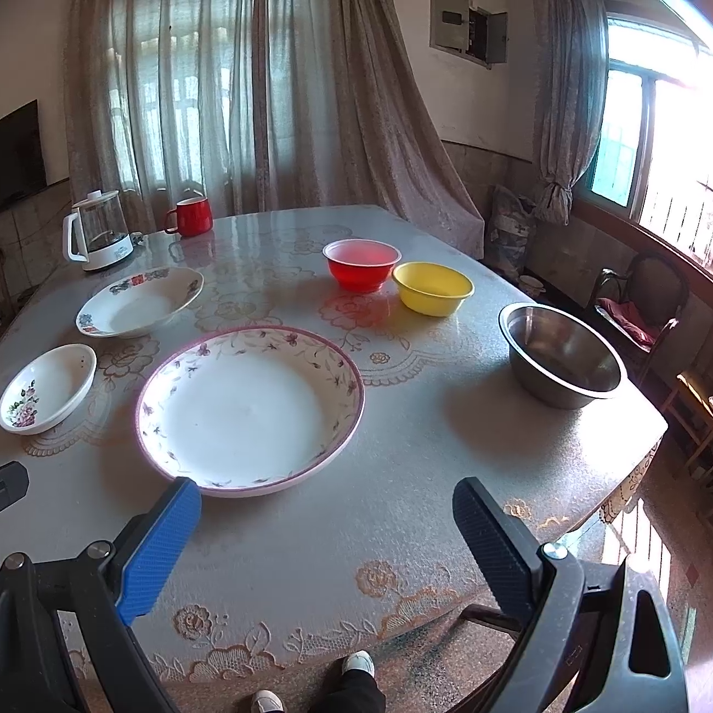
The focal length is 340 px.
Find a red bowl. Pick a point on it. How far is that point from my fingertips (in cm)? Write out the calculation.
Where the fingertips would meet: at (328, 475), depth ≈ 12.9 cm
Red bowl: at (347, 266), depth ≈ 44.5 cm
Forward = object depth - fingertip depth = 44.5 - 12.9 = 31.6 cm
Right of the fingertips ≈ 2.9 cm
Down from the fingertips ≈ -19.8 cm
Straight-line distance = √(forward² + right² + down²) = √(31.6² + 2.9² + (-19.8)²) = 37.4 cm
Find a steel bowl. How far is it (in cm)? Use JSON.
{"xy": [563, 362], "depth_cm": 35.1}
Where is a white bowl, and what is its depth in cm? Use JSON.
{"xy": [140, 303], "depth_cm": 46.0}
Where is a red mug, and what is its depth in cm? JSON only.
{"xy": [194, 211], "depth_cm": 68.0}
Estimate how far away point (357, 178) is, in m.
1.649
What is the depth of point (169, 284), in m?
0.477
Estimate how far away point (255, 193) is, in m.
1.715
